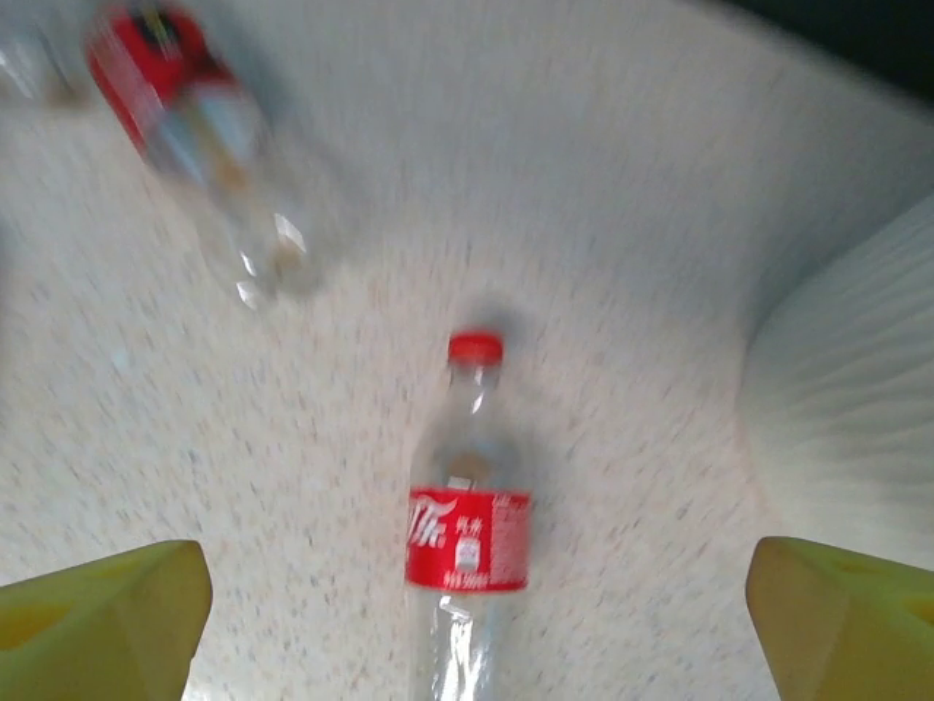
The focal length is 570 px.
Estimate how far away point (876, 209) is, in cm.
38.9
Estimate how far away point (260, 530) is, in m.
0.313
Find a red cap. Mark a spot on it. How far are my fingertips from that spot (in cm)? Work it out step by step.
Where the fingertips would meet: at (477, 568), depth ≈ 9.3 cm
Red cap: at (475, 346), depth ≈ 30.9 cm
Ahead = object depth − fingertip depth = 30.9 − 9.3 = 21.6 cm
Right of the fingertips ≈ 0.2 cm
Down from the fingertips ≈ -4.0 cm
Distance = √(ahead² + right² + down²) = √(21.6² + 0.2² + (-4.0)²) = 22.0 cm
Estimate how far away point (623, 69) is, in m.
0.398
